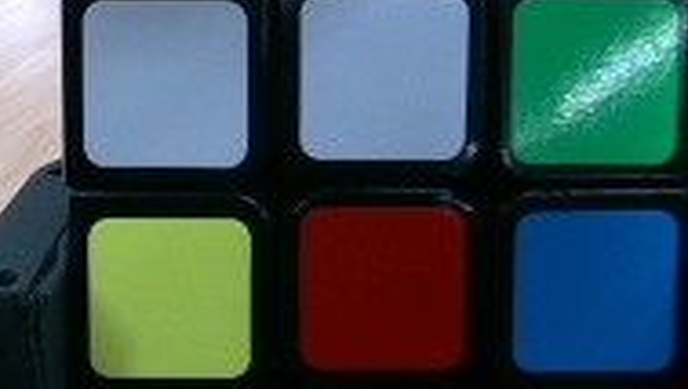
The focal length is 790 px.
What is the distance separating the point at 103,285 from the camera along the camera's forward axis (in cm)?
7.5

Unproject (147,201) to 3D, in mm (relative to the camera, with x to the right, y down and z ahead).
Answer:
(-19, 1, 74)

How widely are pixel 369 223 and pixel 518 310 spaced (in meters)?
0.02

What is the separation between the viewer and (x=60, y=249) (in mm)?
77

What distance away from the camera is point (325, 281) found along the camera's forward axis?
0.08 m

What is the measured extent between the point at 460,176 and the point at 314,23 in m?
0.02

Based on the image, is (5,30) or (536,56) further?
(5,30)

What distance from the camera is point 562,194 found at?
76 millimetres

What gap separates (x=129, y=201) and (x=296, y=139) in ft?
0.06

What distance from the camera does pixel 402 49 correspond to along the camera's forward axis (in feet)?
0.24

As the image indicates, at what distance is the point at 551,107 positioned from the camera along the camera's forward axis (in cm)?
7.6

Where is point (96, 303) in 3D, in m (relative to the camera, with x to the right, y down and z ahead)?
(-0.024, 0.011, 0.075)

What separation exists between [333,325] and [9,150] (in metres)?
0.26

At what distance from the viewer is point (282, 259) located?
7.5cm

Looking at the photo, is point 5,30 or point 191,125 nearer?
point 191,125

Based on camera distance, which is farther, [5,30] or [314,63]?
[5,30]

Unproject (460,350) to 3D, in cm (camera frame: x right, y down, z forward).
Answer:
(1.1, 1.5, 7.7)

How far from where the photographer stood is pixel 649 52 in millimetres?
76

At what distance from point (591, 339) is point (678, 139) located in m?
0.02

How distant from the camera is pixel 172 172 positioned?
0.246 feet

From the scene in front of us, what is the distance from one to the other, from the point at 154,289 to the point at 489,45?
0.129 ft
